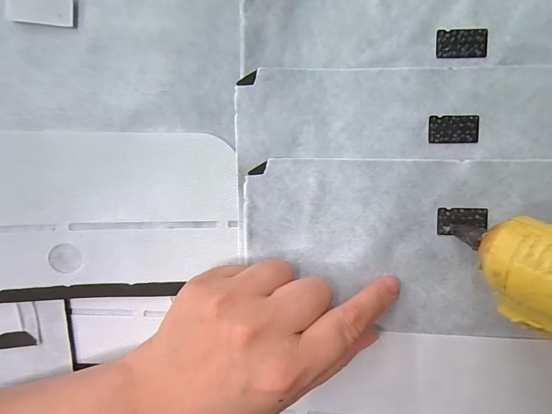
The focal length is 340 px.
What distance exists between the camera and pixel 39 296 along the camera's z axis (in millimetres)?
213

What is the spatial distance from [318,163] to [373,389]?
14.3 cm

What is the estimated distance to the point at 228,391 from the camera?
6.17 inches

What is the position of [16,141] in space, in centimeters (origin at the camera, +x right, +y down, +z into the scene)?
(-14.6, -3.7, 20.1)

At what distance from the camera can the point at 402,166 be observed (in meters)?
0.20

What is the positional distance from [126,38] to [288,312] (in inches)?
6.89

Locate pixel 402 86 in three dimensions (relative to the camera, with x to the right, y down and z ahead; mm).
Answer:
(75, -71, 201)

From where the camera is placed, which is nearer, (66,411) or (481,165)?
(66,411)

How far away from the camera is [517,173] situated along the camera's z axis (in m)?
0.19

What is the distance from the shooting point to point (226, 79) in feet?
0.67

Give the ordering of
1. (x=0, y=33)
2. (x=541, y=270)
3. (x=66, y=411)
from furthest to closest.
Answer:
1. (x=0, y=33)
2. (x=66, y=411)
3. (x=541, y=270)

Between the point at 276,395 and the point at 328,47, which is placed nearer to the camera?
the point at 276,395

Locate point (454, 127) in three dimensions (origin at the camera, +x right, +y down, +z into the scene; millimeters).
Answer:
(105, -47, 198)

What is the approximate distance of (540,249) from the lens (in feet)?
0.47

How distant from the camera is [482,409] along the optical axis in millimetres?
201

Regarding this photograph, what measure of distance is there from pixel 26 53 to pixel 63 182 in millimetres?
72

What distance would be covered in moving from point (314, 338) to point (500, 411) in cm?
13.6

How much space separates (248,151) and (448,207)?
0.12 m

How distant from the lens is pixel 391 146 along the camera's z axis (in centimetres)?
20.3

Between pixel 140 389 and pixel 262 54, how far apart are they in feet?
0.63

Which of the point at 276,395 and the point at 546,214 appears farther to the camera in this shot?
the point at 546,214

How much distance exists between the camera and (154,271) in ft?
0.69

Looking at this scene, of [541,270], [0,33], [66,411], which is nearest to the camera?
[541,270]
